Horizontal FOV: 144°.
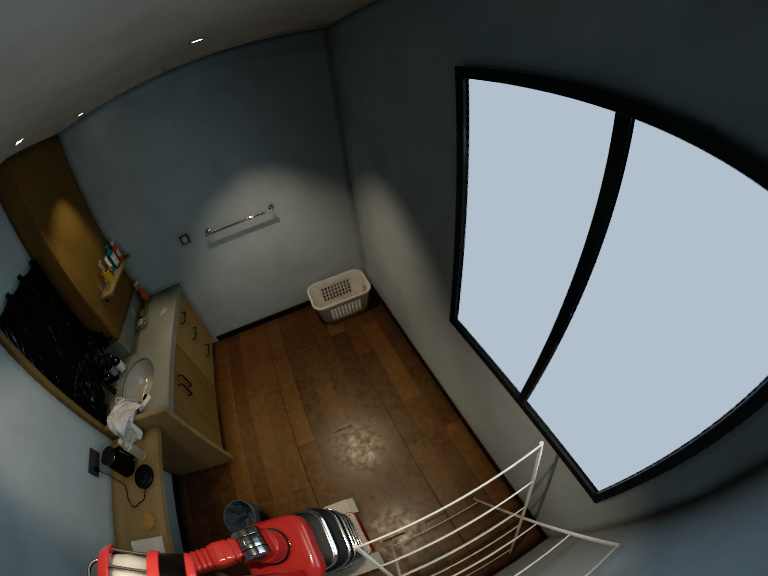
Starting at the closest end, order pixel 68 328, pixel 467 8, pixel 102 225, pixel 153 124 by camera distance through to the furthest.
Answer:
pixel 467 8 → pixel 68 328 → pixel 153 124 → pixel 102 225

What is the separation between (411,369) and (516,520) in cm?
145.3

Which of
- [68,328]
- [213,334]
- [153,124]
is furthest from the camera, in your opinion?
[213,334]

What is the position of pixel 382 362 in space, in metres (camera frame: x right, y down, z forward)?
(-0.013, 0.630, 2.539)

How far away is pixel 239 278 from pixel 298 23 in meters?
2.134

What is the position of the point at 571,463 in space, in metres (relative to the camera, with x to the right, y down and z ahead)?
(0.756, 0.708, 0.931)

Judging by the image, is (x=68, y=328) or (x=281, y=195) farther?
(x=281, y=195)

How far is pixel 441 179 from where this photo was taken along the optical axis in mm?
1238

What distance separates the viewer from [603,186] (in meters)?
0.538

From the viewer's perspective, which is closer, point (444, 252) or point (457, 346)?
point (444, 252)

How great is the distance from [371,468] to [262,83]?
2822 mm

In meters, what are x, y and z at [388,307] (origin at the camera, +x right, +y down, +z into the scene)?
(0.043, 0.185, 2.898)

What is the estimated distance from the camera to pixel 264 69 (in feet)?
5.449

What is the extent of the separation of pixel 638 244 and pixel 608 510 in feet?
3.554

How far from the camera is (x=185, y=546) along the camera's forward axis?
1.320 m

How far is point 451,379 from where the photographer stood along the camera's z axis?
2.001m

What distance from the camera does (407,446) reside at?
1.973m

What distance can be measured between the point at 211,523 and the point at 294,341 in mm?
1815

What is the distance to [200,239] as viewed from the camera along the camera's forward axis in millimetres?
2206

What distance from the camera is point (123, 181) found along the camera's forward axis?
1.611 m

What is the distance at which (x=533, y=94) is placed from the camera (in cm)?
62.2

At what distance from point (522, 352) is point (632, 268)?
0.639 meters
